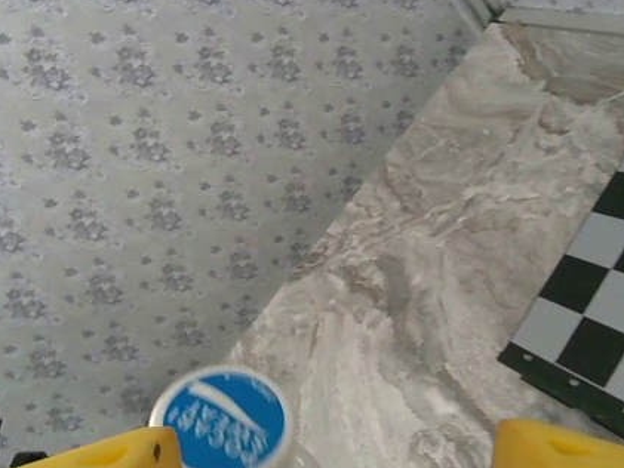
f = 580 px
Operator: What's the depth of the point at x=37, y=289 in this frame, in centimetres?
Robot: It's roughly 67.1 cm from the lens.
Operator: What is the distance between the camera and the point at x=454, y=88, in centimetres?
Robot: Approximately 71.1 cm.
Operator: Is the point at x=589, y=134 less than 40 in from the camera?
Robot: Yes.
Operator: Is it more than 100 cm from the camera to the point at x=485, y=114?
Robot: No.
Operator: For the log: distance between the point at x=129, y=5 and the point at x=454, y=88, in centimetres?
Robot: It's about 38.5 cm.
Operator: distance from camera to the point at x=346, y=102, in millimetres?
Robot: About 749 mm.
